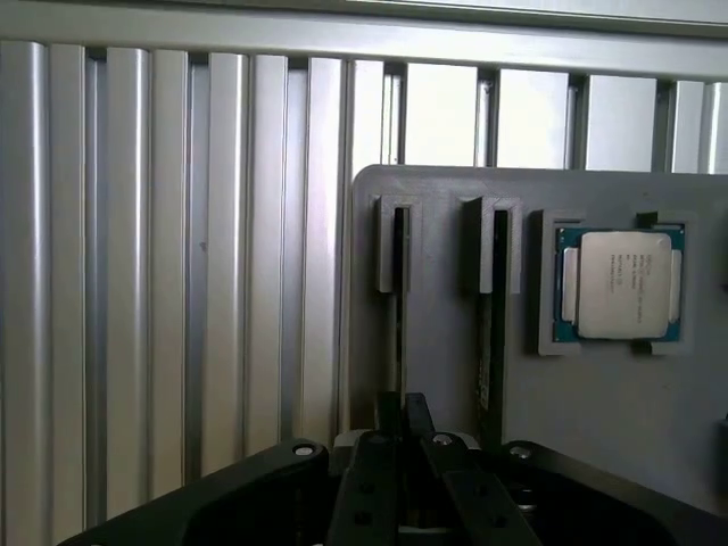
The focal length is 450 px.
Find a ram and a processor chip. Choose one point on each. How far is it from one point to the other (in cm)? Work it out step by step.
Ram: at (399, 317), depth ≈ 17.3 cm
Processor chip: at (619, 284), depth ≈ 17.2 cm
Gap across the image ≈ 8.6 cm
Depth gap = 17.3 − 17.2 = 0.1 cm
Distance = √(gap across the image² + depth gap²) = √(8.6² + 0.1²) = 8.6 cm
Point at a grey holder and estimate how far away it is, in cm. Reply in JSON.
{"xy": [449, 187], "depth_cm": 18.1}
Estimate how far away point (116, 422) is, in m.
0.18
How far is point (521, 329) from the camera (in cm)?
18.4
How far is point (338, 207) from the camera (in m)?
0.19
